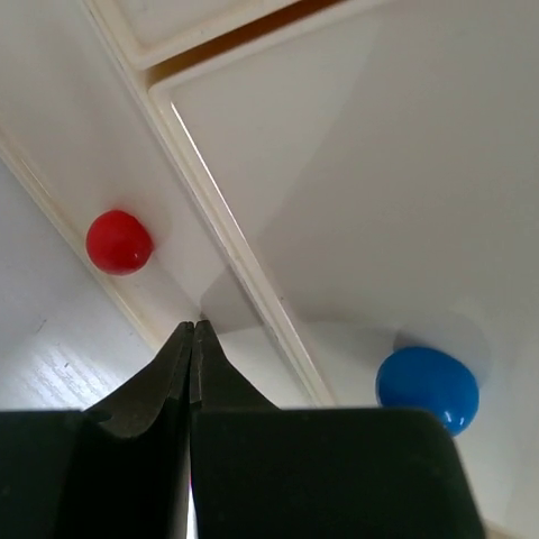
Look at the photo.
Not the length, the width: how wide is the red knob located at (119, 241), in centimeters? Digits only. 1.9
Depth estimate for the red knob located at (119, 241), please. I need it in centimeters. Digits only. 12.2
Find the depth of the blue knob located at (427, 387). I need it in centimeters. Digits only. 8.7
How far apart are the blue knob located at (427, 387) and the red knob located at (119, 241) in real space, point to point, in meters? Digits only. 0.083
